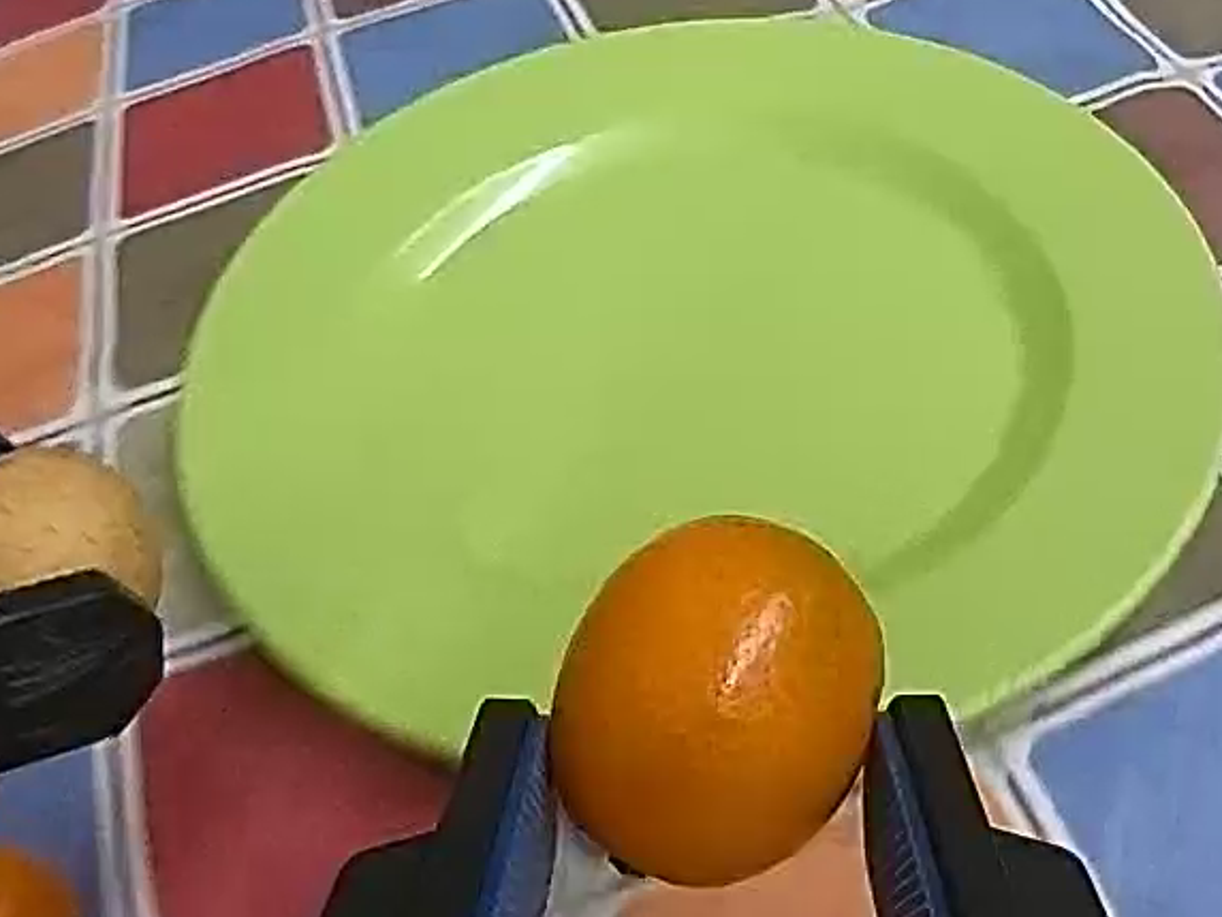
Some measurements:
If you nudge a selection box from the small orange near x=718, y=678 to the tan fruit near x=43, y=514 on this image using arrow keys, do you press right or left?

left

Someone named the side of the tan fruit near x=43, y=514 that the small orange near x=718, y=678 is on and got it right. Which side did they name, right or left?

right

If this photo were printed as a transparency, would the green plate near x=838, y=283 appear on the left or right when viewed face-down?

left

